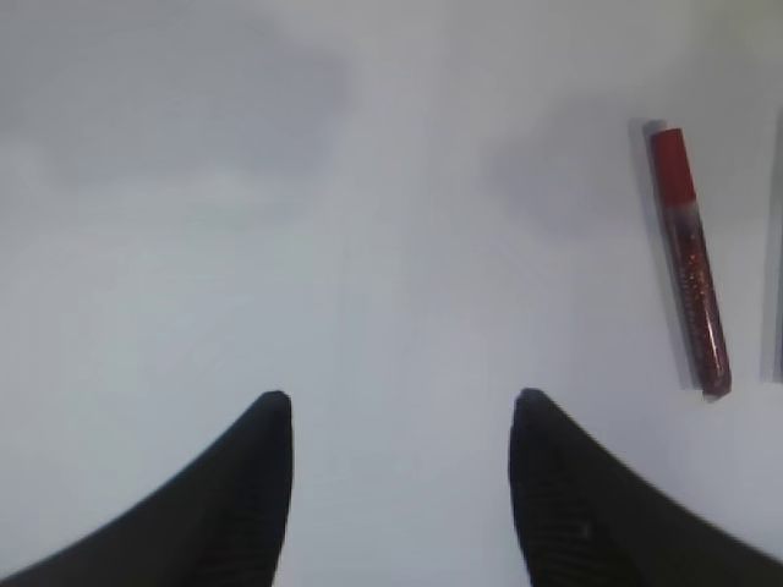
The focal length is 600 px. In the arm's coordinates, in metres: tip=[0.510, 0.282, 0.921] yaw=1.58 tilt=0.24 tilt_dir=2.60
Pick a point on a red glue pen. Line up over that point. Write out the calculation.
Red glue pen: pixel (688, 264)
Spot straight below the gripper: (356, 289)
Offset right in the picture ≈ 0.148 m
Offset up in the picture ≈ 0.011 m
Picture right, in the arm's axes = (cos(yaw), sin(yaw)) = (cos(1.58), sin(1.58)) = (-0.009, 1.000)
Picture up, in the arm's axes = (-sin(yaw), cos(yaw)) = (-1.000, -0.009)
Move = offset right * picture right + offset up * picture up = 0.148 * (-0.009, 1.000) + 0.011 * (-1.000, -0.009) = (-0.012, 0.148) m
New position = tip + move = (0.510, 0.282) + (-0.012, 0.148) = (0.498, 0.430) m
Length of the move = sqrt((-0.012)^2 + 0.148^2) = 0.148 m
Already lined up (within 0.02 m)? 0.148 >= 0.02, so no
